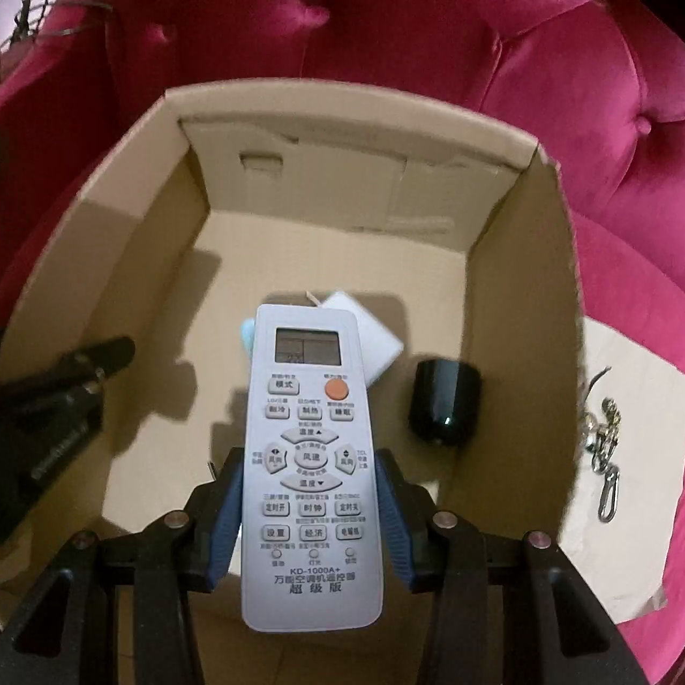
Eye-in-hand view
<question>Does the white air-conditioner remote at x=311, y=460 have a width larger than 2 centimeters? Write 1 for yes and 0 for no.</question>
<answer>1</answer>
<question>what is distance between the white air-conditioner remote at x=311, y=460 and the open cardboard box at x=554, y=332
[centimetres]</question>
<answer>approx. 10.3 centimeters</answer>
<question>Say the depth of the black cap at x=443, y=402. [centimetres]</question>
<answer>approx. 15.9 centimeters</answer>
